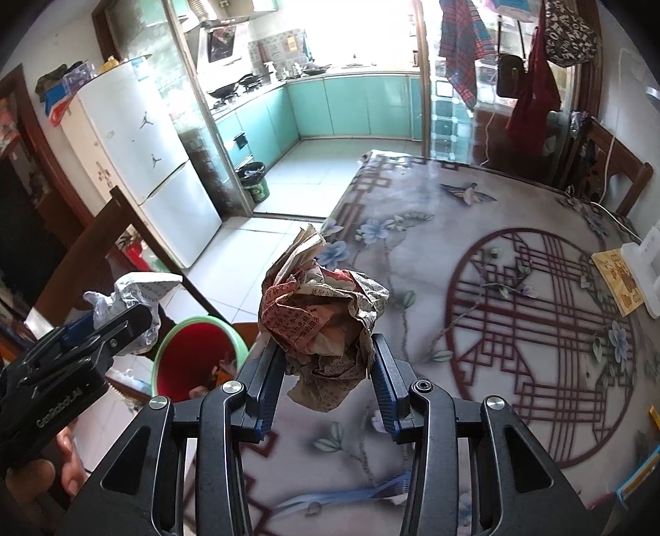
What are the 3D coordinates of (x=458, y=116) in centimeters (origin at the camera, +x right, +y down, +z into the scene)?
(57.5, -66.7, 83.8)

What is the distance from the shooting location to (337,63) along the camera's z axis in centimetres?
209.1

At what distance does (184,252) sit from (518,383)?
6.052 feet

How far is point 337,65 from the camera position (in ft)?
6.849

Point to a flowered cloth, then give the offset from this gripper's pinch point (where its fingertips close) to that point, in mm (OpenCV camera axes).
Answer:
(495, 264), offset (281, -47, 224)

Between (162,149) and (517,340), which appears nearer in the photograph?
(517,340)

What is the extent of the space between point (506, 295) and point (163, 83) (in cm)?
200.3

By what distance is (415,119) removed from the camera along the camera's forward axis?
202.3 centimetres

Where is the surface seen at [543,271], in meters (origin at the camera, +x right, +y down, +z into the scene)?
(0.381, 0.001, 0.320)

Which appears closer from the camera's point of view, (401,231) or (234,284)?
(401,231)

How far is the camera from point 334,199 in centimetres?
180.8

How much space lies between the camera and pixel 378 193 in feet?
1.694

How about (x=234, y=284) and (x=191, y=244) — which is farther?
(x=191, y=244)

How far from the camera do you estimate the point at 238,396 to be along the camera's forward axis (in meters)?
0.068

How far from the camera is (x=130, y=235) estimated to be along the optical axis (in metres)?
1.474

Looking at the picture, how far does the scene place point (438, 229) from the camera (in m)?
0.423

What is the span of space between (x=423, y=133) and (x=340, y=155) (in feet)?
4.663

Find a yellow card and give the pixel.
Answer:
[619, 280]

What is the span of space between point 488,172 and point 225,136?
6.167ft
